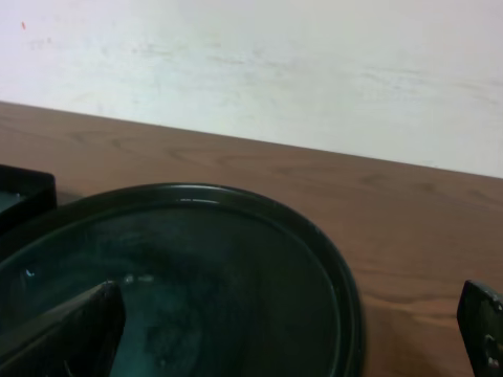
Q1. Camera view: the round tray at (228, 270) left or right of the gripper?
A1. Left.

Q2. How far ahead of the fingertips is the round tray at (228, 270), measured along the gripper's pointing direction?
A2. 7.9 in.

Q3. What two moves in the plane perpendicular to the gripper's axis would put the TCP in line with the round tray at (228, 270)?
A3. 2.2 in to the left and 5.7 in down.

